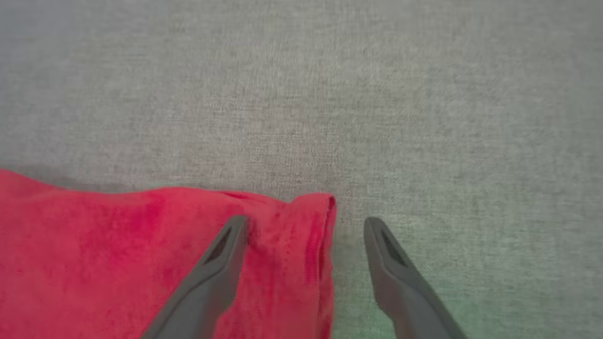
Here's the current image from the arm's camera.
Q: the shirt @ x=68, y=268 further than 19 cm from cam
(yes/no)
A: no
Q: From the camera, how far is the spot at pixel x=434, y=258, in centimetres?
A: 11.3 cm
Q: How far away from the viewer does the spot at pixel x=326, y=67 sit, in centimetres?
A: 14.7 cm
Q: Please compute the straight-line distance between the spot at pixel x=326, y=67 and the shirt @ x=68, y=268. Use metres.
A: 0.140 m
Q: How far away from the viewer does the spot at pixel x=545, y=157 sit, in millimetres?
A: 124 mm
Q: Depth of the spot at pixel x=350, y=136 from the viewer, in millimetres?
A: 132 mm
